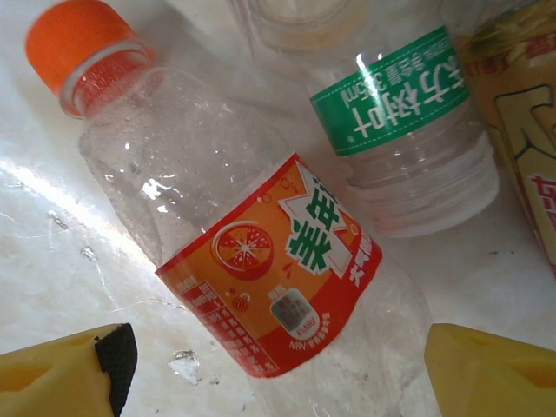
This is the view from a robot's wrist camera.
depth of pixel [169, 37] 12.0 centimetres.
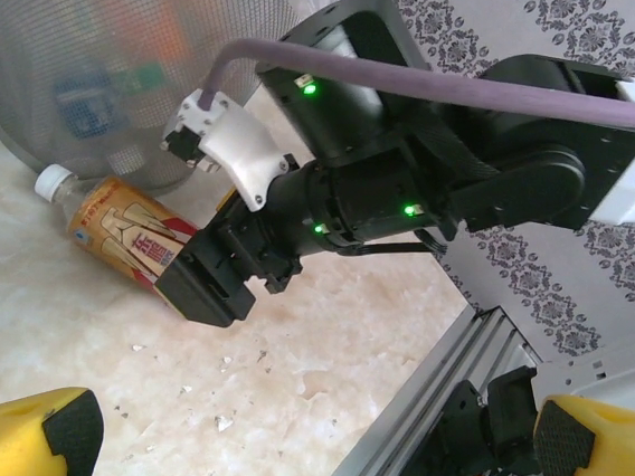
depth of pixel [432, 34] 69.6 centimetres.
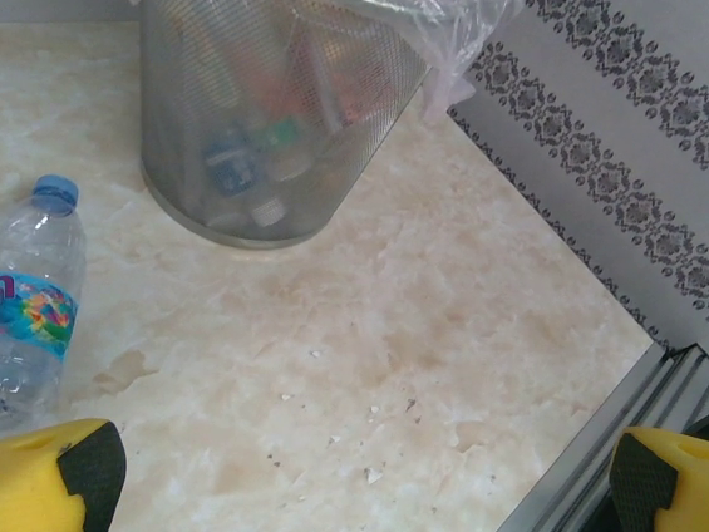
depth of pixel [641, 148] 66.2 centimetres.
